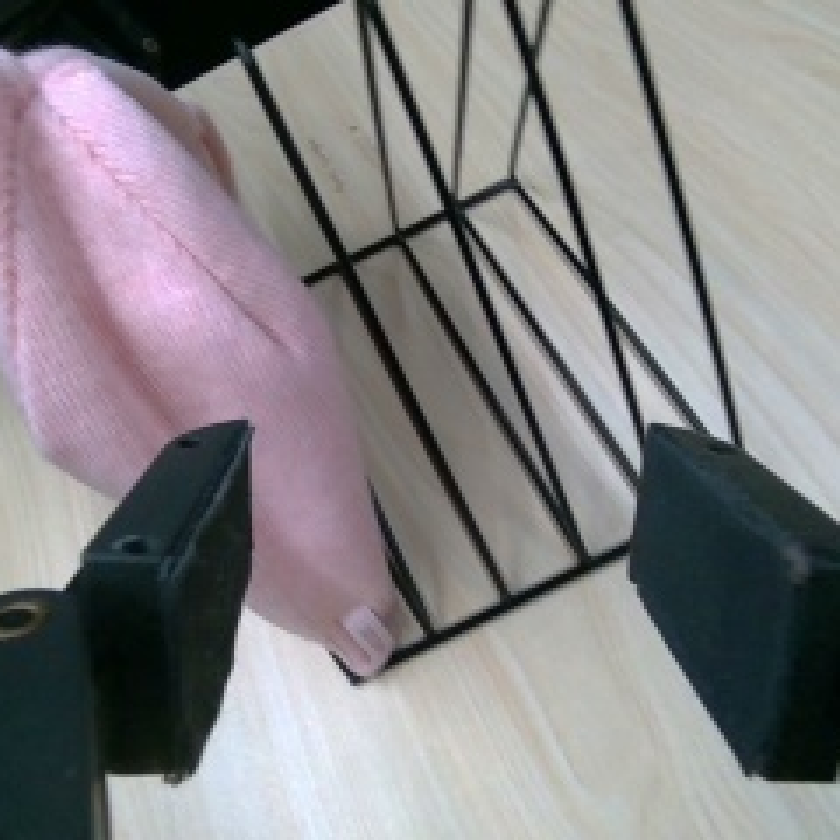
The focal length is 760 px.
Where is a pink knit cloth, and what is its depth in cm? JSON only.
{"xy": [162, 337], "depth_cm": 17.5}
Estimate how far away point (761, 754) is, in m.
0.08
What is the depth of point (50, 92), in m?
0.17
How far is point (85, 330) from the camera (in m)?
0.17
